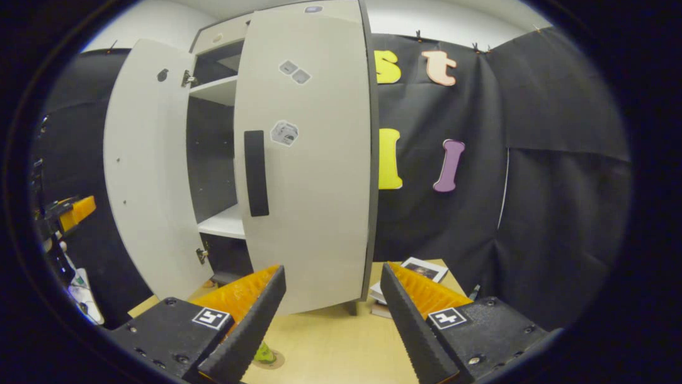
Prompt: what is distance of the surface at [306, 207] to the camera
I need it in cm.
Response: 35.1 centimeters

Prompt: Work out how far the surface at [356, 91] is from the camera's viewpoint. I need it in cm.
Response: 34.3 centimeters

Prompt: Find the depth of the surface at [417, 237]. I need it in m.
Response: 1.037 meters

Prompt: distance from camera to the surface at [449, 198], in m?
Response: 0.957 meters

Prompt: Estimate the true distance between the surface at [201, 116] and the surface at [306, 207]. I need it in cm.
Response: 48.9 centimeters

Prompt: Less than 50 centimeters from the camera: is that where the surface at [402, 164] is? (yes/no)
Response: No

